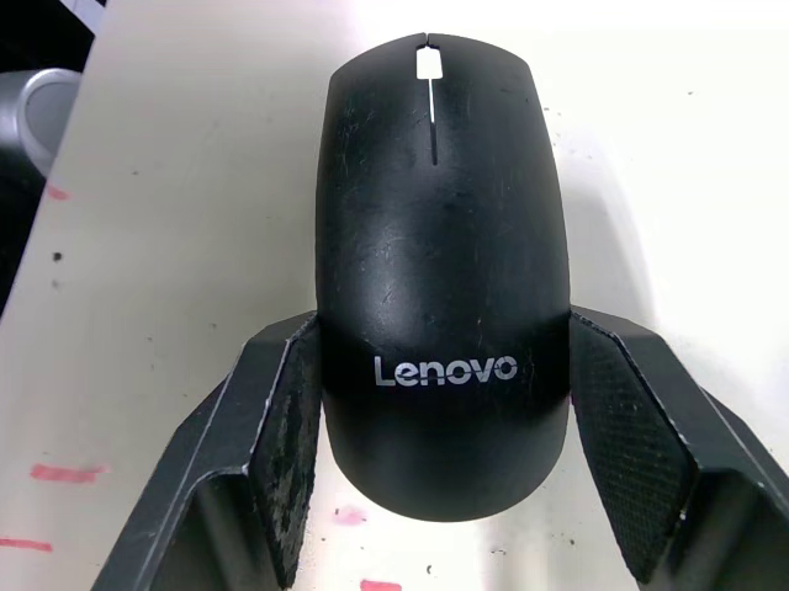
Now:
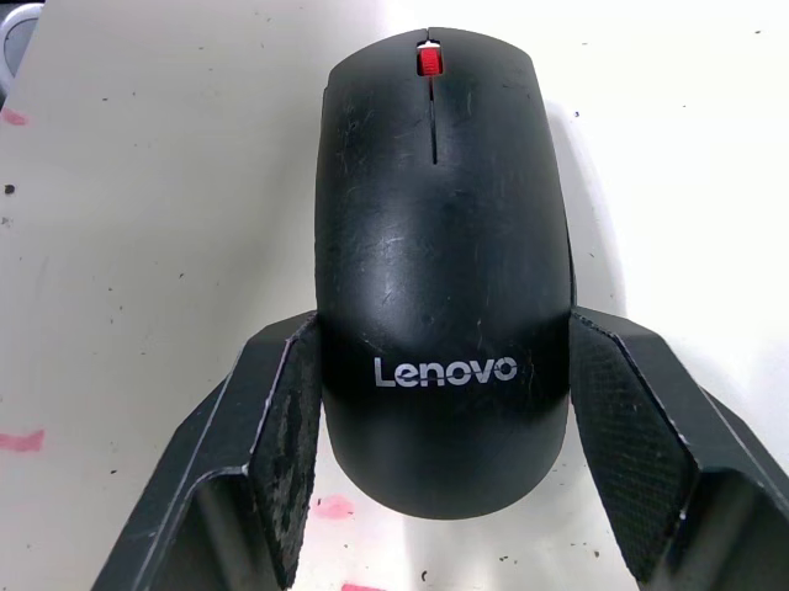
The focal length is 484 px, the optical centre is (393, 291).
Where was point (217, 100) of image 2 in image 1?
[233, 170]
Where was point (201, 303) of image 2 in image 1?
[229, 347]
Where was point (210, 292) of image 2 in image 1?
[236, 337]
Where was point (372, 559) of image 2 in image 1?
[386, 559]
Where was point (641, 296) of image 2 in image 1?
hidden
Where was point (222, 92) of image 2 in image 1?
[237, 164]
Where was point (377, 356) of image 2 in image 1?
moved
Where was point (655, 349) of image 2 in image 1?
on the gripper
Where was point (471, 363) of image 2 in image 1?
moved
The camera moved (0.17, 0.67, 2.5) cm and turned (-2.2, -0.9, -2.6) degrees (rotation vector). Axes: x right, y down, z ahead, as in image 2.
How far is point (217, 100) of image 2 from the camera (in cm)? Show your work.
Same point in image 1: (233, 170)
Lens distortion: small
With the camera's turn undone = (233, 170) rotated by (2.2, 0.9, 2.6) degrees = (246, 144)
Shift in y = 144 − 100 = 44 px
Pixels from centre = 144 − 291 = -147 px
Depth = (focal length × move down − pixels from centre × move ahead) / shift = (484 × 0.67 − (-147) × 2.5) / 44 = (324.28 − (-367.5)) / 44 = 691.78 / 44 = 15.7 cm
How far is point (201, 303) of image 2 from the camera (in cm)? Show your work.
Same point in image 1: (229, 347)
Lens distortion: small
With the camera's turn undone = (229, 347) rotated by (2.2, 0.9, 2.6) degrees = (236, 321)
Shift in x = 236 − 201 = 35 px
Pixels from centre = 236 − 393 = -157 px
Depth = (focal length × move right − pixels from centre × move ahead) / shift = (484 × 0.17 − (-157) × 2.5) / 35 = (82.28 − (-392.5)) / 35 = 474.78 / 35 = 13.6 cm
